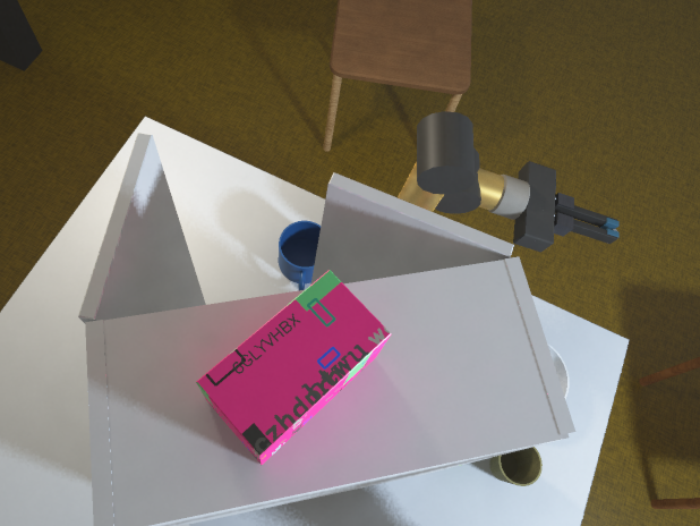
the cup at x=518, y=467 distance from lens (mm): 1050
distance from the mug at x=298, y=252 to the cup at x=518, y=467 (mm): 534
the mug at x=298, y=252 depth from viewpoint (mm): 1152
